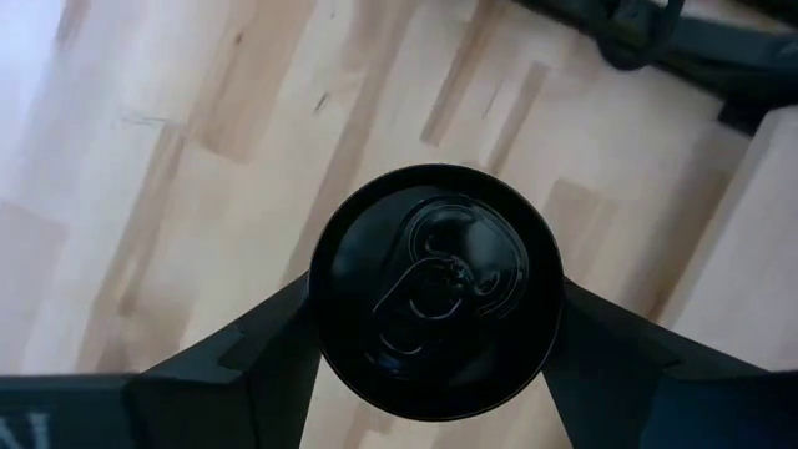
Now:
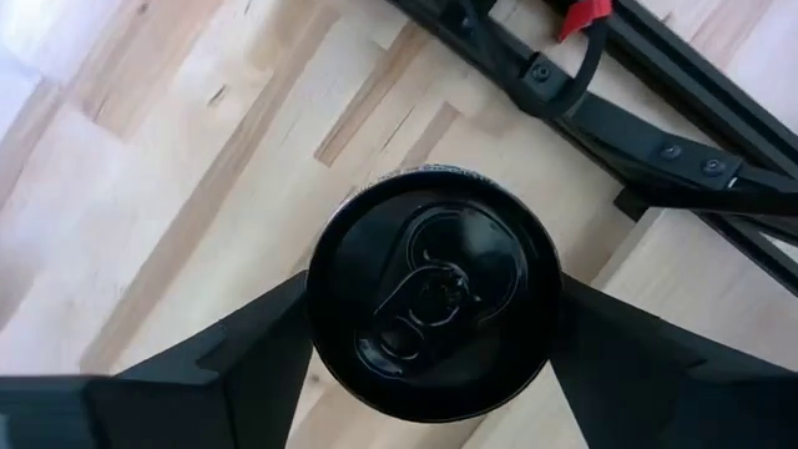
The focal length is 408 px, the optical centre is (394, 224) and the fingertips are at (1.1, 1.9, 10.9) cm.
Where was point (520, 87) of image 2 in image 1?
[611, 27]
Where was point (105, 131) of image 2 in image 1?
[227, 159]
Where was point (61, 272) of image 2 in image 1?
[211, 299]
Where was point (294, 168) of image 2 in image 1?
[405, 154]
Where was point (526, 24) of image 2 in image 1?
out of view
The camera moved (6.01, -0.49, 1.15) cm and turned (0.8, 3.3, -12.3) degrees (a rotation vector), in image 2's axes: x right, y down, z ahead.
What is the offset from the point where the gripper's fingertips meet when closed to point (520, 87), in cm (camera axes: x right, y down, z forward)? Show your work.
Same point in image 1: (611, 27)
Lens distortion: small
Without the rotation = (611, 27) rotated by (-0.8, -3.3, 12.3) degrees = (615, 86)
Parallax in x = 615 − 520 = 95 px
Pixels from centre = 615 − 394 = 221 px
Depth = (focal length × move right − pixels from centre × move ahead) / parallax = (408 × 6.01 − 221 × 1.15) / 95 = (2452.08 − 254.15) / 95 = 2197.93 / 95 = 23.1 cm
Right of the camera = (x − centre x) × depth / focal length = (520 − 394) × 23.1 / 408 = 7.1 cm
Down from the camera = (y − centre y) × depth / focal length = (87 − 224) × 23.1 / 408 = -7.8 cm
From the fingertips = (right, down, depth) − fingertips = (7.1, -7.8, 23.1) − (1.1, 1.9, 10.9) = (6.0, -9.7, 12.2) cm
Would closing now pinch that exact spot? no
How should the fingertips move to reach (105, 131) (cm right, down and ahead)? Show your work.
Same point in image 1: (227, 159)
Lens distortion: small
Without the rotation = (227, 159) rotated by (-0.8, -3.3, 12.3) degrees = (217, 126)
Parallax in x = 217 − 105 = 112 px
Pixels from centre = 217 − 394 = -177 px
Depth = (focal length × move right − pixels from centre × move ahead) / parallax = (408 × 6.01 − (-177) × 1.15) / 112 = (2452.08 − (-203.55)) / 112 = 2655.63 / 112 = 23.7 cm
Right of the camera ≈ -17.0 cm
Down from the camera ≈ -5.5 cm
From the fingertips = (right, down, depth) − fingertips = (-17.0, -5.5, 23.7) − (1.1, 1.9, 10.9) = (-18.1, -7.4, 12.8) cm
Would closing now pinch that exact spot? no
